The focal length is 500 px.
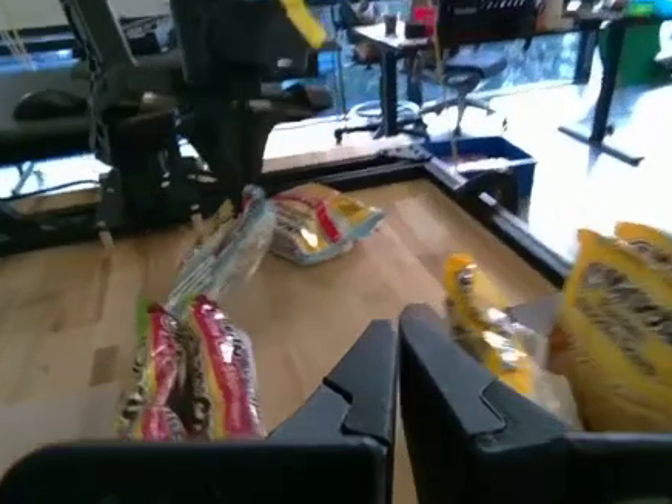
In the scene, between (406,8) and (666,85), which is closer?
(406,8)

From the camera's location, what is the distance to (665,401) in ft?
0.814

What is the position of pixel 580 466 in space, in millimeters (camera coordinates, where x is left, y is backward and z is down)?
(-18, -36, 16)

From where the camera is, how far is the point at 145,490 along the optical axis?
3.6 cm

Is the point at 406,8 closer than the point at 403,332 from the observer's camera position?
No

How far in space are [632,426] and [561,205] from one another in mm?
2352

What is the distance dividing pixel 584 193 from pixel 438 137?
922mm

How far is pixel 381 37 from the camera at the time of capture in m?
2.405

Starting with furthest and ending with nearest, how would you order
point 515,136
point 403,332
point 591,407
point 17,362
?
point 515,136, point 17,362, point 591,407, point 403,332

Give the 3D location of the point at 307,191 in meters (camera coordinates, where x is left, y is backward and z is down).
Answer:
(0.032, -0.584, -0.070)

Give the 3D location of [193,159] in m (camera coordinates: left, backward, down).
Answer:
(0.190, -0.676, -0.124)

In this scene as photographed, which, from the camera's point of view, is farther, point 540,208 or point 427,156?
point 540,208

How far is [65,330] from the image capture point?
45.9 cm

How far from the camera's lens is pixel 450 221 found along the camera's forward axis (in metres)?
0.581

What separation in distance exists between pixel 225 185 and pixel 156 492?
1.203 feet

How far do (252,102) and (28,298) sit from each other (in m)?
0.325

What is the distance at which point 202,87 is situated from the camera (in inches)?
13.98

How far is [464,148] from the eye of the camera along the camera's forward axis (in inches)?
109.52

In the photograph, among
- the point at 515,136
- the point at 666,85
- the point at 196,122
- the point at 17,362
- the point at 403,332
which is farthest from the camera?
the point at 666,85

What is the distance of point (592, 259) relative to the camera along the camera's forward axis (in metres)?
0.311

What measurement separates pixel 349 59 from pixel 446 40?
4.050 feet

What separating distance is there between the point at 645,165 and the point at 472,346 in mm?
2993

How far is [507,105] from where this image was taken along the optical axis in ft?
12.297
